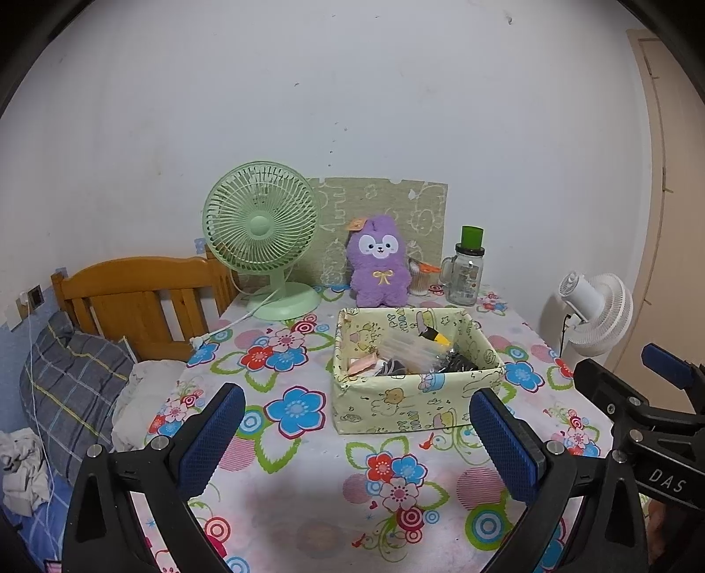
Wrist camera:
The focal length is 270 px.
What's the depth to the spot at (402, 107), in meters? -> Roughly 0.530 m
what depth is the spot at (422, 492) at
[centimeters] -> Roughly 23.6 cm
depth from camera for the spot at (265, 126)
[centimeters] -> Roughly 53.3 cm
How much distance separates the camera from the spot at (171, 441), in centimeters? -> Roughly 6.4 cm
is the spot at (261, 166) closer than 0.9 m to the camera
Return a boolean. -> True
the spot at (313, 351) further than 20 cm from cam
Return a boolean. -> True
